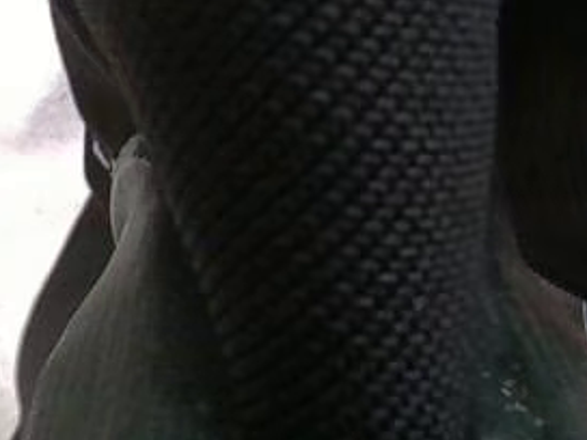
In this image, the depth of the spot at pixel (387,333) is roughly 54 millimetres.
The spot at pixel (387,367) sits 54 millimetres from the camera.
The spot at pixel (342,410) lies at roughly 54 millimetres from the camera.
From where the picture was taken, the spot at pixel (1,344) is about 763 millimetres away.
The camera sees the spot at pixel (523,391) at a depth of 61 millimetres.
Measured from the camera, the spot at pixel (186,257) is 62 millimetres away.
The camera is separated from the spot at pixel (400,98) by 52 millimetres.
